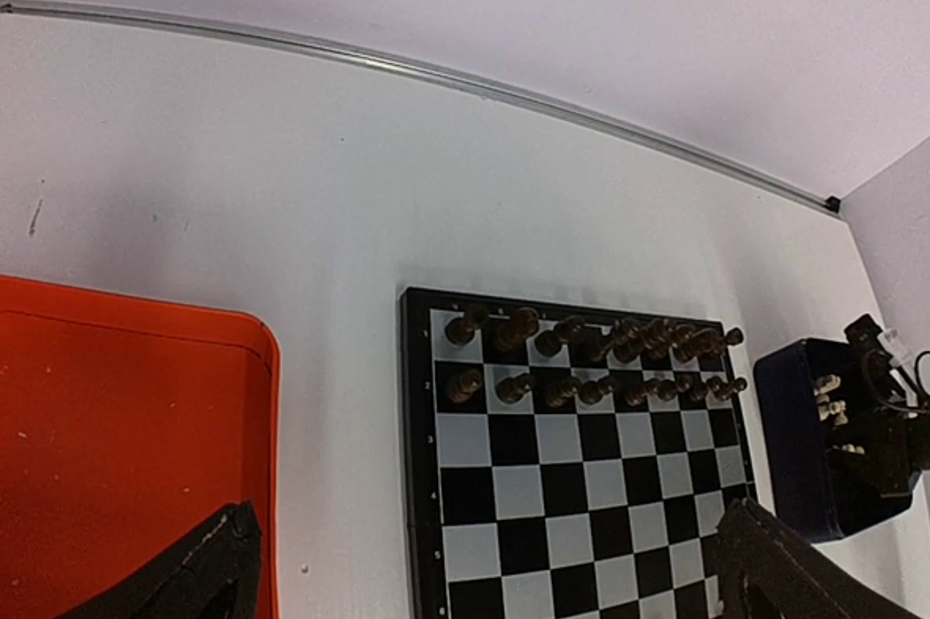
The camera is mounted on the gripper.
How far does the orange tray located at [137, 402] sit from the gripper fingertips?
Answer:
about 23.5 cm
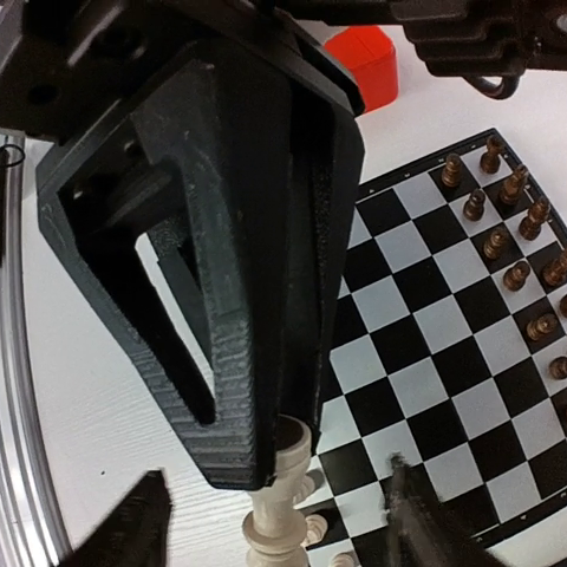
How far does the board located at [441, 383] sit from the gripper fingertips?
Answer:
about 18.8 cm
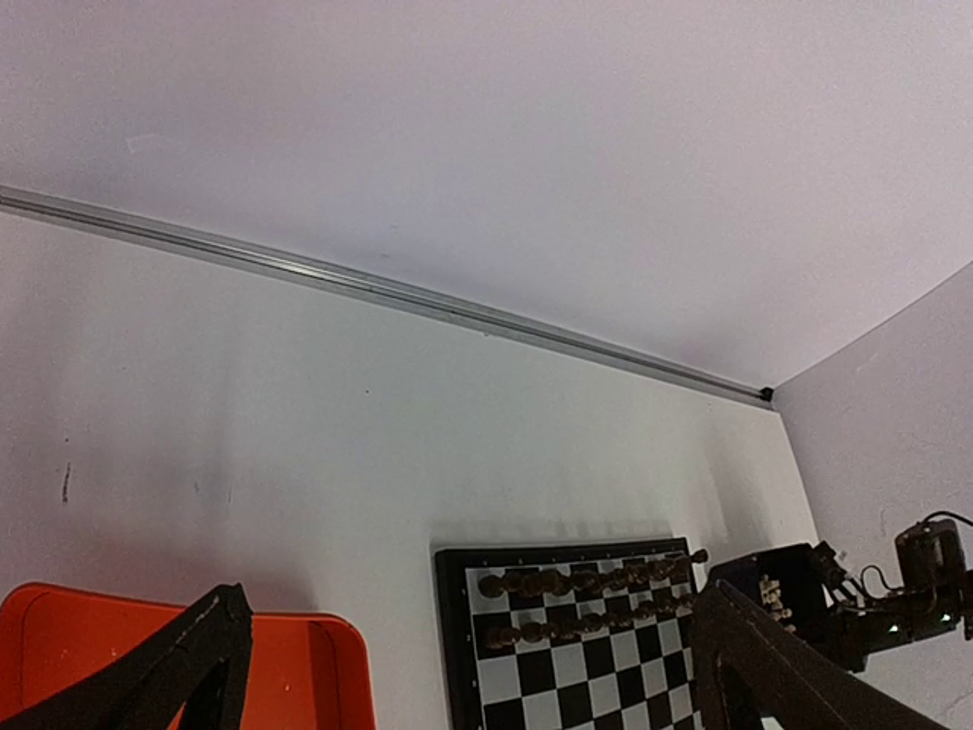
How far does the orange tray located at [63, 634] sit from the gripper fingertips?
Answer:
about 25.3 cm
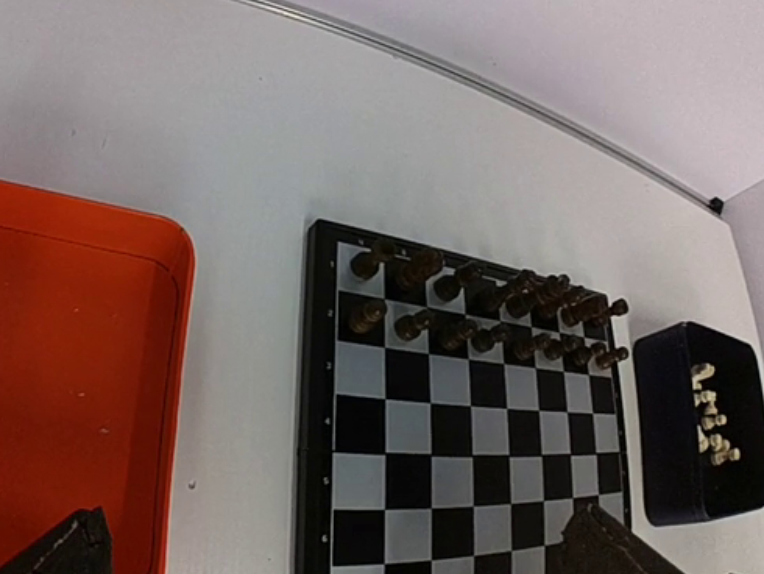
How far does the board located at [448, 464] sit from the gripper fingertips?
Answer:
about 22.9 cm
